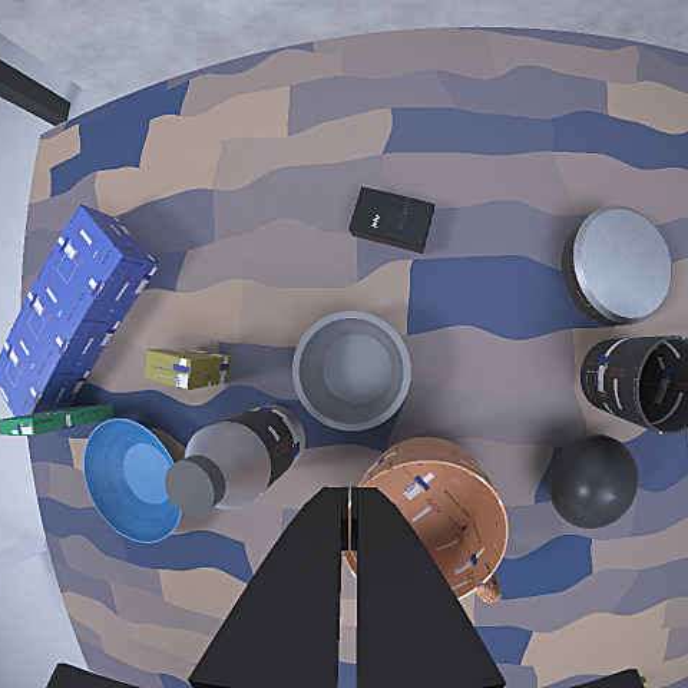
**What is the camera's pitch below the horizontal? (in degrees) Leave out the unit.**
80

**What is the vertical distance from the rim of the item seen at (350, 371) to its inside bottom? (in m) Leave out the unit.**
0.03

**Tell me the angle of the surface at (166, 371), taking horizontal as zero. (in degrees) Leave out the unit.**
0

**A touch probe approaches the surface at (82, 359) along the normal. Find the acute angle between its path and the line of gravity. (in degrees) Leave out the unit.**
90

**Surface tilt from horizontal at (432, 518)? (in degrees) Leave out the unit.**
0

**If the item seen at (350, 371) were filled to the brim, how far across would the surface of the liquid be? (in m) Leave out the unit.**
0.07

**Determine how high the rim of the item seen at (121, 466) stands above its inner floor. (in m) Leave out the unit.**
0.03

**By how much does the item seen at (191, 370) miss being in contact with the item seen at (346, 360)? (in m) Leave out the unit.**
0.06

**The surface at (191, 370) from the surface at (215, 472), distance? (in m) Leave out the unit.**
0.09

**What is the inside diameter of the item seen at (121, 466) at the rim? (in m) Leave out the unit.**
0.11

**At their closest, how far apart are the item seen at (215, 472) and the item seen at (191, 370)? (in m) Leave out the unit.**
0.03

